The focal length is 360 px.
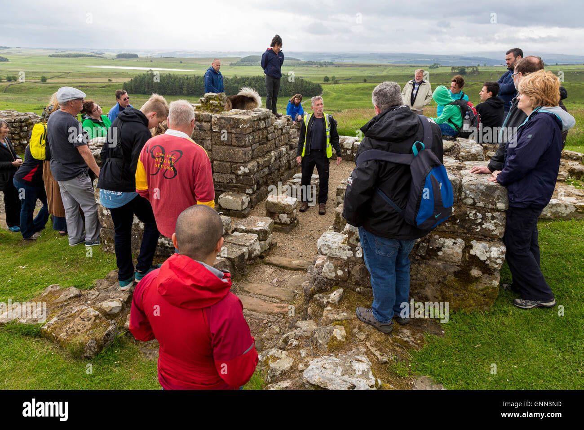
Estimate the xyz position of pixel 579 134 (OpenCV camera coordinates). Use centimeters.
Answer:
(976, -272, 1214)

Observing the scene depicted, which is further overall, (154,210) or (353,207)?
(154,210)

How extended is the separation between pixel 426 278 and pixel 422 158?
1.58 metres

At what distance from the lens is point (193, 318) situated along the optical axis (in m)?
2.03

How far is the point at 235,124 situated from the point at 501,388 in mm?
7625

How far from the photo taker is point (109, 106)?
32500 mm

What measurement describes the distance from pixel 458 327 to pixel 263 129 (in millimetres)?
7561

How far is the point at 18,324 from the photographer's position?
13.9 feet

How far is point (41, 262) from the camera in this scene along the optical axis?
20.1 ft

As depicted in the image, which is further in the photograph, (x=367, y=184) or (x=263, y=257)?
(x=263, y=257)

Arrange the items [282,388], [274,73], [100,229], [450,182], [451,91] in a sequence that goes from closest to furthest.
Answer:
1. [282,388]
2. [450,182]
3. [100,229]
4. [451,91]
5. [274,73]

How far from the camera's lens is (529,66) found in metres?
4.62

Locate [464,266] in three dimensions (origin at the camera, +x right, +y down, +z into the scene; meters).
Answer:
(1.91, 0.57, 3.96)

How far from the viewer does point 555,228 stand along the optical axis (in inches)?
215

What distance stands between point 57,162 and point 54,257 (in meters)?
1.70

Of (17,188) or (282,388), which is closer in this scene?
(282,388)

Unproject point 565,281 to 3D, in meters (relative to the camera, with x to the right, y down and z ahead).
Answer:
(3.20, 0.77, 4.17)

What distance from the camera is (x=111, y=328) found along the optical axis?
13.6ft

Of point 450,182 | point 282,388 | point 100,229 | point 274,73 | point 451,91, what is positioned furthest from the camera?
point 274,73

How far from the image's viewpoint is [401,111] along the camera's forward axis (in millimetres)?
3240

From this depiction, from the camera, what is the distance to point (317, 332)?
3.72 m

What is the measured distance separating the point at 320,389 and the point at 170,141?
9.38 ft

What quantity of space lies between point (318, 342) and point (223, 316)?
1.85 metres
